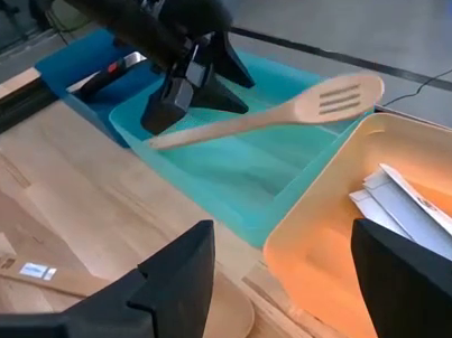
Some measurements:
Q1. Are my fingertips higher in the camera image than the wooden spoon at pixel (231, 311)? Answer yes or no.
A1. Yes

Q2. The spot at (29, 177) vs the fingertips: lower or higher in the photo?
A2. Higher

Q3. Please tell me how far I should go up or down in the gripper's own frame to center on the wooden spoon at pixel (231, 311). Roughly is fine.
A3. 0.16 metres down

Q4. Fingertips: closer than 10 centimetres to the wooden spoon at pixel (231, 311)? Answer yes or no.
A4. No

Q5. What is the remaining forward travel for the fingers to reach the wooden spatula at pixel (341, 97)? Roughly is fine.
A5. About 0.26 metres

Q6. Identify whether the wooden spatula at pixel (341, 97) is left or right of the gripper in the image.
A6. Right

